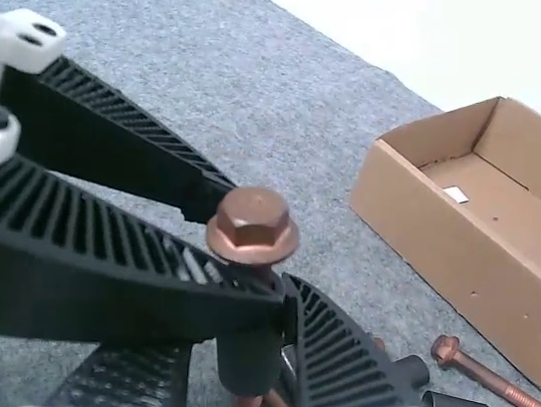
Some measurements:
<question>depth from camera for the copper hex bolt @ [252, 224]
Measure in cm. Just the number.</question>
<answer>11.1</answer>
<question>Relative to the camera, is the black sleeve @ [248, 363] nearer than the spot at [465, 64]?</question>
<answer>yes</answer>
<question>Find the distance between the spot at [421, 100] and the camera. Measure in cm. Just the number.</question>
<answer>52.4</answer>
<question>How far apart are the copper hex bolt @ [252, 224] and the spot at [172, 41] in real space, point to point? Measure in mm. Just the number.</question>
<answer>445</answer>
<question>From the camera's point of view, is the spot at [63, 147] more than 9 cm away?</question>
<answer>yes</answer>
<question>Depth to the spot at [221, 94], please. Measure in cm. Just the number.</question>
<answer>44.6</answer>
